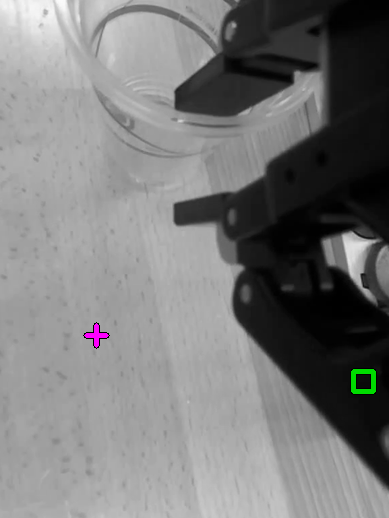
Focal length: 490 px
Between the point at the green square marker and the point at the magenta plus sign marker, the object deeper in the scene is the point at the magenta plus sign marker.
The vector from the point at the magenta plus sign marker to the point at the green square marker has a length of 17.3 centimeters.
